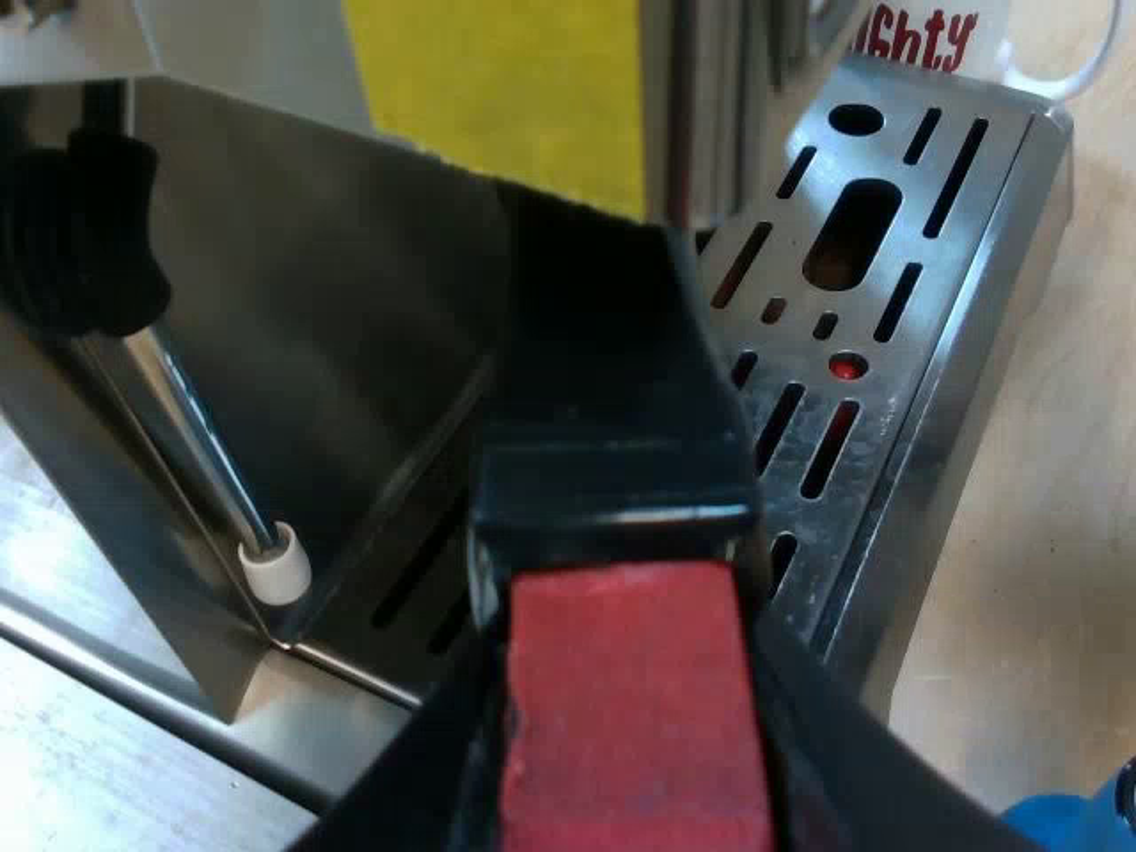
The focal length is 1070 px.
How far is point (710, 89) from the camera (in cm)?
7.4
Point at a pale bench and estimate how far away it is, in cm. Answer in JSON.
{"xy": [1030, 568], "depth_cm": 32.0}
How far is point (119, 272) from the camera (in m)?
0.16
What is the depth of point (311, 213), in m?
0.21
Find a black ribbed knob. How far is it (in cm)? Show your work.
Pixel: (80, 231)
Edge pixels: (86, 112), (86, 334)
Size in pixels = 334 - 112 = 222 px
Actual size ≈ 3.1 cm
Distance from the camera = focal length × actual size / size in pixels = 1070 × 3.1 / 222 = 14.9 cm
